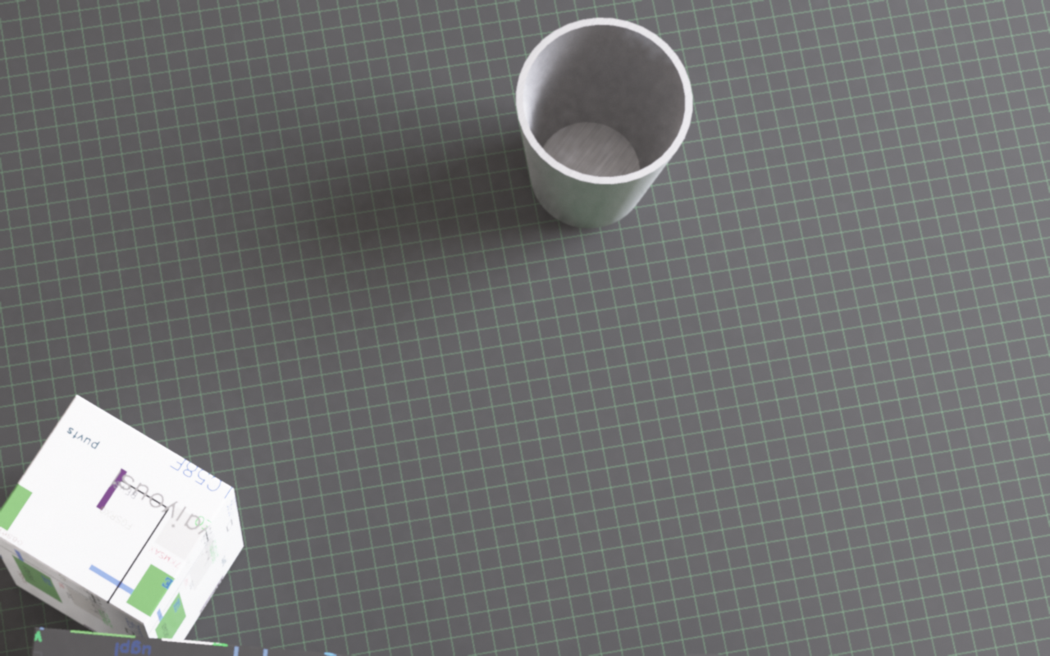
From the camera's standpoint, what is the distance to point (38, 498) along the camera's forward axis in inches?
48.26

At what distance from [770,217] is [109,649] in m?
0.40

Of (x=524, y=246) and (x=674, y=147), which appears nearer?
(x=674, y=147)

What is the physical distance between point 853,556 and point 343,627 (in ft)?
0.76

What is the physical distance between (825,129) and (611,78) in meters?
0.12

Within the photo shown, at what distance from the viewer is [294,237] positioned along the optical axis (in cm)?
138.3

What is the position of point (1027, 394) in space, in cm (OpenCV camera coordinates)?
(23.2, 3.1, 138.1)

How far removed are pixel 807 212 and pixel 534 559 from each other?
0.21 m

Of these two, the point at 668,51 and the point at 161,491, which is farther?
the point at 668,51

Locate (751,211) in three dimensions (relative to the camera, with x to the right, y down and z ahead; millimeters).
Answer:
(106, -54, 1398)

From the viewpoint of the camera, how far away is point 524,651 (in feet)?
4.38

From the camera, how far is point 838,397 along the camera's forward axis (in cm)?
137.5

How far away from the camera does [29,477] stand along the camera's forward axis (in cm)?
122.8

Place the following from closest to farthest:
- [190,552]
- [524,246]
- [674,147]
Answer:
[190,552] → [674,147] → [524,246]

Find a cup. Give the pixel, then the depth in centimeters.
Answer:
[600,118], 139.7 centimeters

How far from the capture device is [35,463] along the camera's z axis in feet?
4.03

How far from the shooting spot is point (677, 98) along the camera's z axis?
1.32 m

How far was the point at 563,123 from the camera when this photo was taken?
1.40 m
